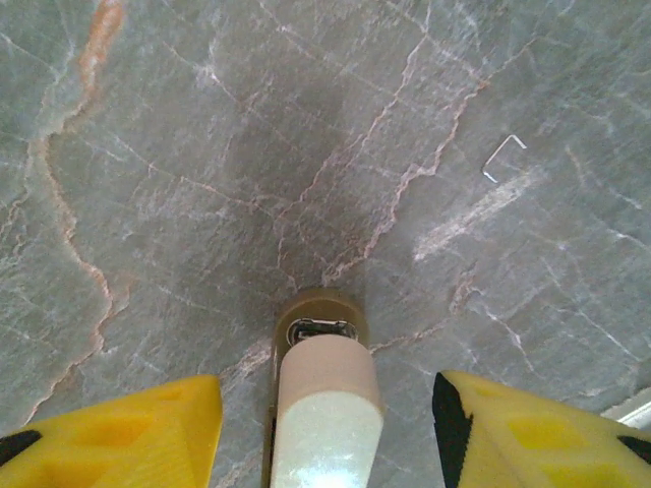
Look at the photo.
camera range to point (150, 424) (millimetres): 68
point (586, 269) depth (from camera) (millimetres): 121
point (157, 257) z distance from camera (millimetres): 109
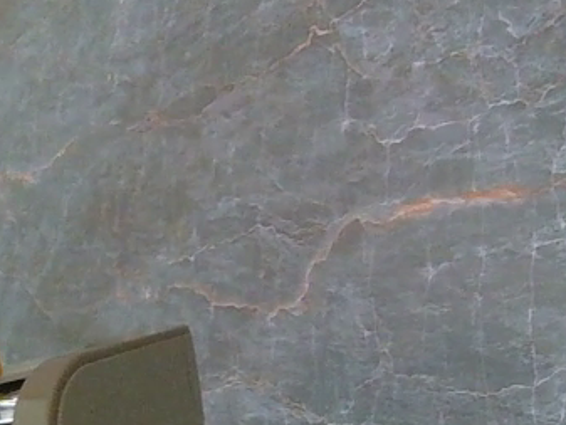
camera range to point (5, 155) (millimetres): 538
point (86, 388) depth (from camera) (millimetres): 124
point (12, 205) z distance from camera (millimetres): 510
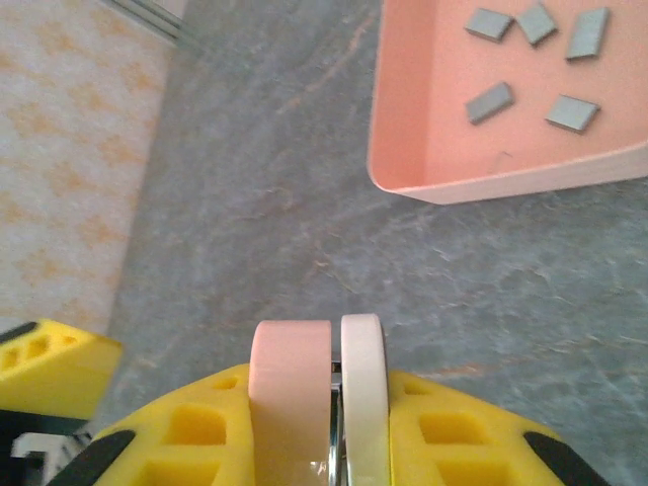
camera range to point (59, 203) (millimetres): 617
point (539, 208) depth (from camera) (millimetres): 184
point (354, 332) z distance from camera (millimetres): 81
